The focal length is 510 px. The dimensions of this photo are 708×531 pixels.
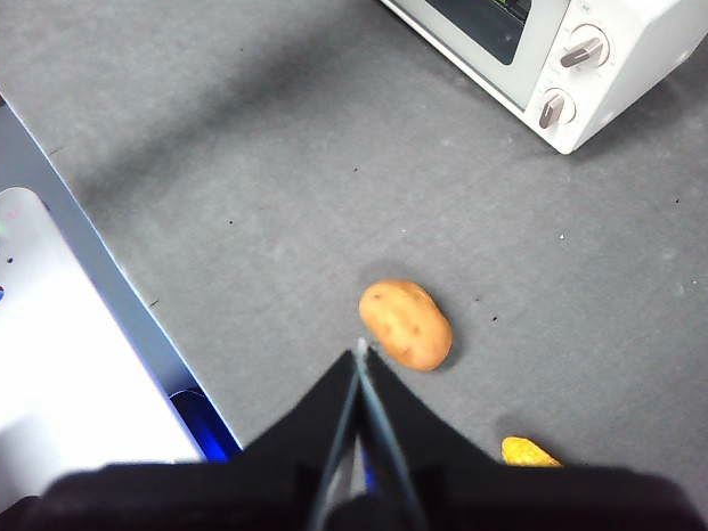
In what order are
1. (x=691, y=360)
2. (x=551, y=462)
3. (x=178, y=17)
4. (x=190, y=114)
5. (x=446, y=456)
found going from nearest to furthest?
1. (x=446, y=456)
2. (x=551, y=462)
3. (x=691, y=360)
4. (x=190, y=114)
5. (x=178, y=17)

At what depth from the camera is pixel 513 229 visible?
1.723 feet

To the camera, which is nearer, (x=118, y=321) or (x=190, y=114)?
(x=118, y=321)

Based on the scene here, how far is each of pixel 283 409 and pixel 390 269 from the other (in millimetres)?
167

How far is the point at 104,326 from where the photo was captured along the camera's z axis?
0.492 metres

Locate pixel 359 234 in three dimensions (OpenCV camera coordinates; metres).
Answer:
(0.006, -0.032, 0.526)

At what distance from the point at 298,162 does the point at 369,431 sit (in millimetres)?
481

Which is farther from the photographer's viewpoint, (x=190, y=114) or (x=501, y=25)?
(x=190, y=114)

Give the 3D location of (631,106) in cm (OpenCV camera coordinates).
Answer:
(31.4, -18.0, 58.0)

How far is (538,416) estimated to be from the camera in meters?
0.457

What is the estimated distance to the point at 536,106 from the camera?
1.663 feet

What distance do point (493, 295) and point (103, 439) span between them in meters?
0.376

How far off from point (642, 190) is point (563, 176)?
0.082m

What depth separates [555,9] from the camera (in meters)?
0.424

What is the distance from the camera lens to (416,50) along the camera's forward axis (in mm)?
615

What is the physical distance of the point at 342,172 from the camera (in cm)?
55.4

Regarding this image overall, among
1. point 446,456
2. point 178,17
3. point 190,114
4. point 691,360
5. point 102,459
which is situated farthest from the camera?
point 178,17

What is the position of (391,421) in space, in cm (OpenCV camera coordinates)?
(0.7, 2.8, 9.2)

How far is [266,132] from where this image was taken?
57.4cm

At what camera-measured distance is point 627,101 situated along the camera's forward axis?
51.3cm

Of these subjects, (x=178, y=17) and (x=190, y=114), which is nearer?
(x=190, y=114)

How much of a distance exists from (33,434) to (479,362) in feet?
1.308

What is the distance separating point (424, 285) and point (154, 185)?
0.304 metres
